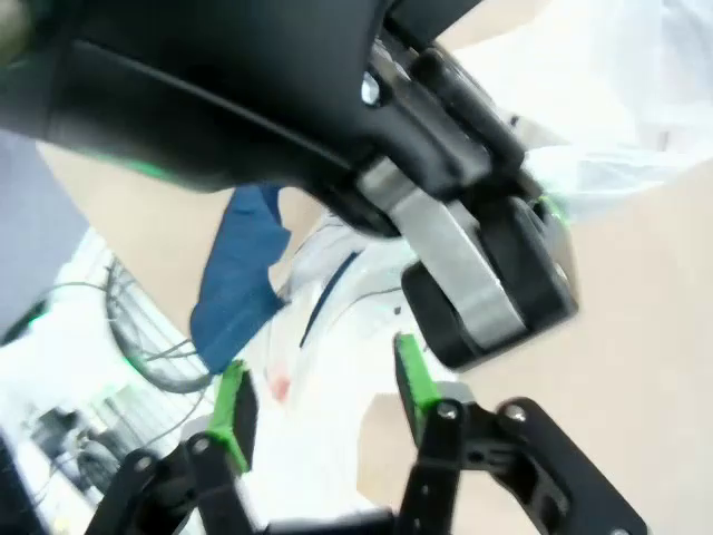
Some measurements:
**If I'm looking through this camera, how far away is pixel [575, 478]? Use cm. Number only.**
7.3

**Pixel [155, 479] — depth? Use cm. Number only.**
8.4

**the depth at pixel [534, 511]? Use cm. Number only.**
8.2

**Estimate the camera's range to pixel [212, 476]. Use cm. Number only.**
8.1

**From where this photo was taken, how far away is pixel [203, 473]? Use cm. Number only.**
8.3

